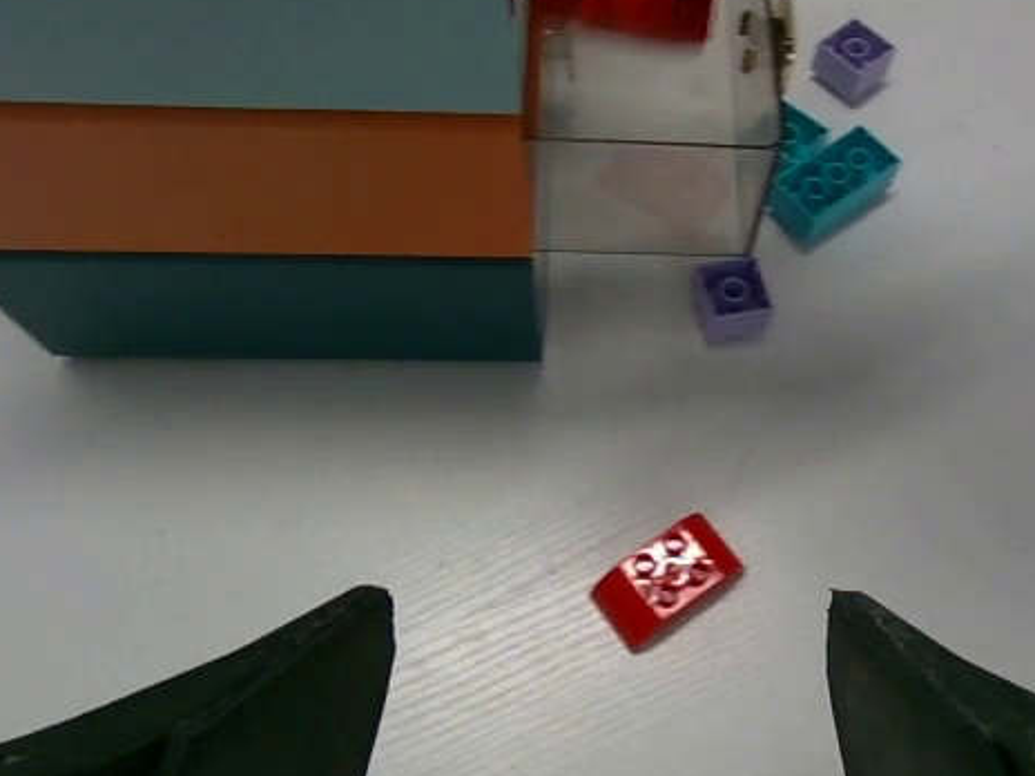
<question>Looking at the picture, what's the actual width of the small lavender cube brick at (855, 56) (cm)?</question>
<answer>Just about 4.0cm.</answer>
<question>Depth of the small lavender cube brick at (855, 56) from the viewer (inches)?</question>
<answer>Somewhere near 18.8in.</answer>
